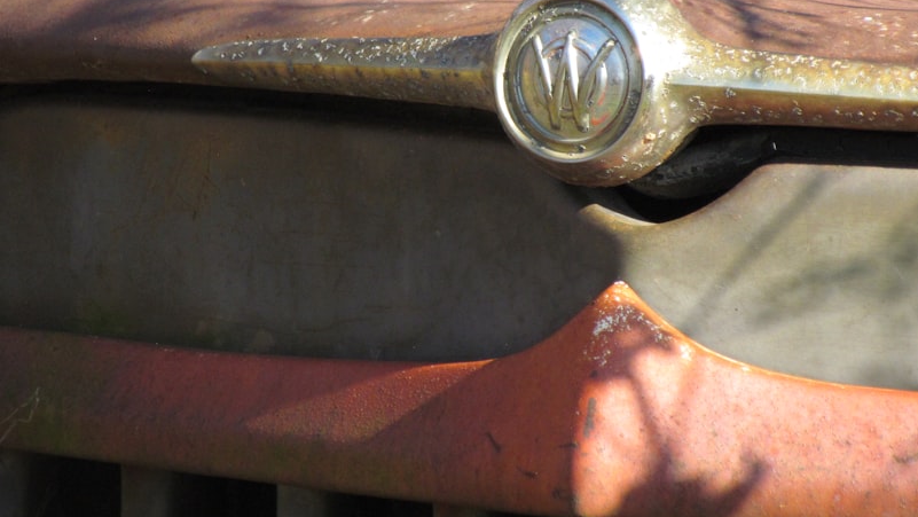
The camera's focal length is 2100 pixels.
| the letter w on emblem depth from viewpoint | 96.4 cm |
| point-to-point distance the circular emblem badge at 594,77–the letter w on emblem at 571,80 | 1.1 cm |
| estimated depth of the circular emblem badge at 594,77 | 96.6 cm |
